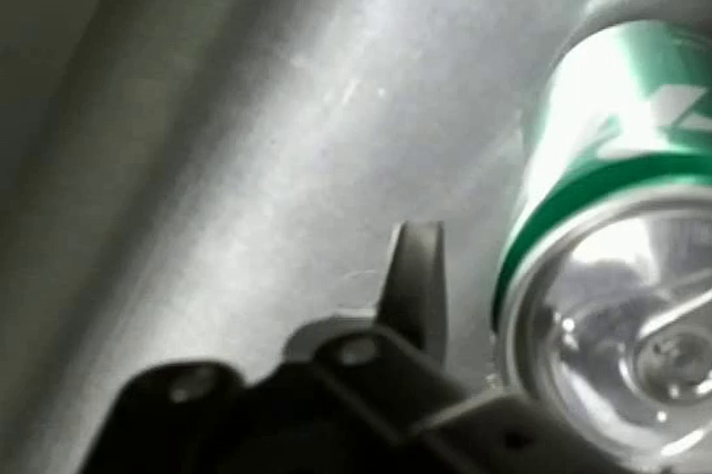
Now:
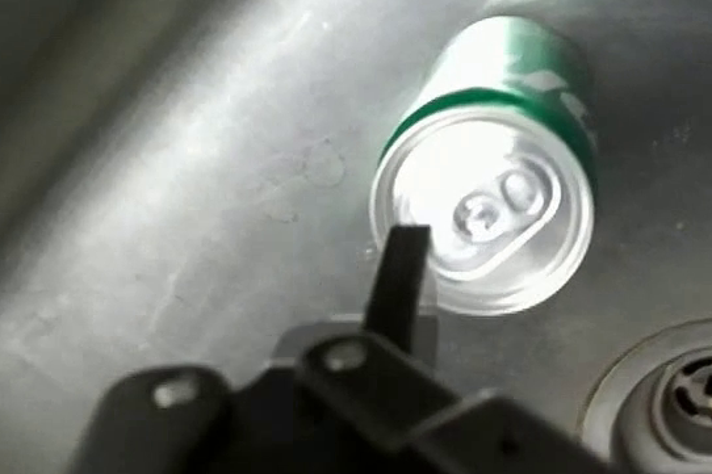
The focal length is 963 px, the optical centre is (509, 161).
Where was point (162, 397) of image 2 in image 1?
on the gripper
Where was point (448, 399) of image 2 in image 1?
on the gripper
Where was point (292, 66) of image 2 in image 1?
[344, 154]
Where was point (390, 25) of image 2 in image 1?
[467, 76]
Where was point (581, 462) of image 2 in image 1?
on the gripper
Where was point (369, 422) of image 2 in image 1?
on the gripper
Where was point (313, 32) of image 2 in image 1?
[364, 104]
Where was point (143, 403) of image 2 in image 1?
on the gripper
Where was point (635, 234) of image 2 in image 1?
out of view
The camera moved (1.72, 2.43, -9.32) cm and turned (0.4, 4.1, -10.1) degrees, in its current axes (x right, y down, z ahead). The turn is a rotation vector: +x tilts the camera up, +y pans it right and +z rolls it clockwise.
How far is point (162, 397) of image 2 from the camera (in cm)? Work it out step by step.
In image 1: it moves with the camera, so can't triangulate
Estimated depth ≈ 10.6 cm
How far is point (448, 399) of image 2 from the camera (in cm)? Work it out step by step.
In image 1: it moves with the camera, so can't triangulate
Estimated depth ≈ 10.7 cm
